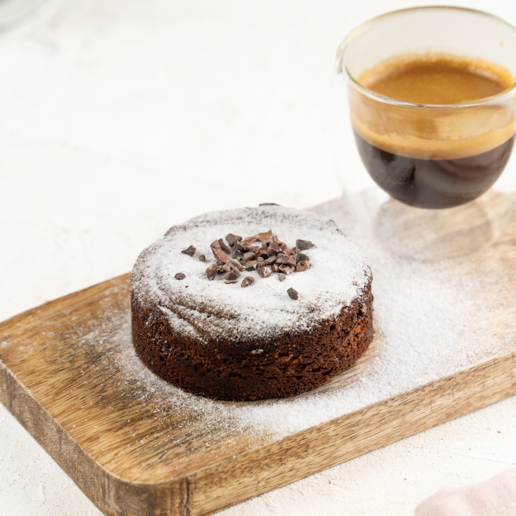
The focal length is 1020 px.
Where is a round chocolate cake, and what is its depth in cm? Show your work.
Pixel: (251, 302)
Edge pixels: (133, 312), (370, 294)
Size in pixels = √((370 - 133)² + (312 - 294)²) = 238 px
True size ≈ 8.4 cm
Distance from the camera = focal length · true size / size in pixels = 1020 · 8.4 / 238 = 36.0 cm
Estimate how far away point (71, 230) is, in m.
0.50
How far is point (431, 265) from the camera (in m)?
0.42
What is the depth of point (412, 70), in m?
0.44
